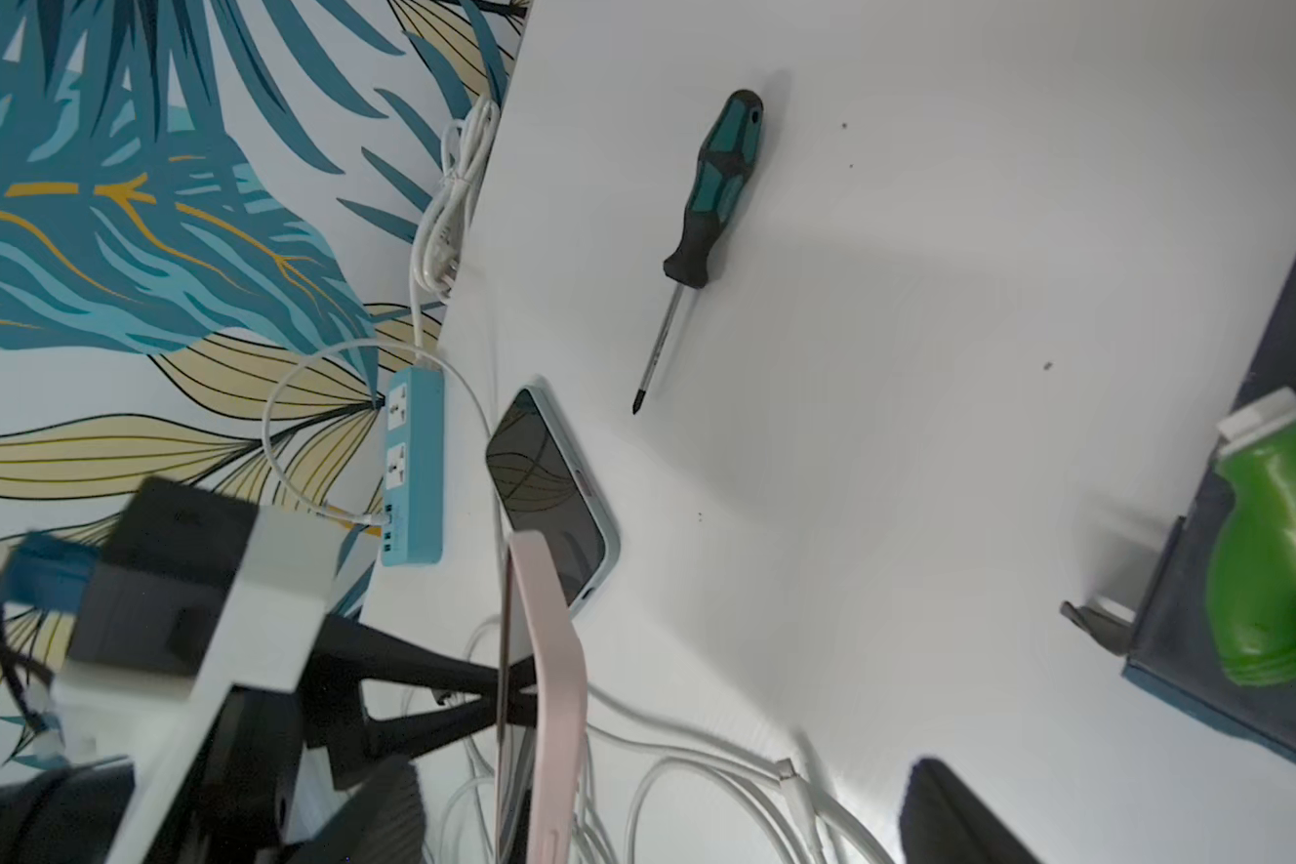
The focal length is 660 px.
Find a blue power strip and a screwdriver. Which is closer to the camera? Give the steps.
Blue power strip: at (416, 388), depth: about 57.1 cm
Screwdriver: at (728, 151), depth: about 34.9 cm
Comparison: 34.9 < 57.1
Closer to the camera: screwdriver
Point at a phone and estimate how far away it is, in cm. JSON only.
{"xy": [546, 489], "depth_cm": 44.5}
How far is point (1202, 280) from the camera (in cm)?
22.3
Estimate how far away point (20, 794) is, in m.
0.196
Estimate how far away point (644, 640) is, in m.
0.377
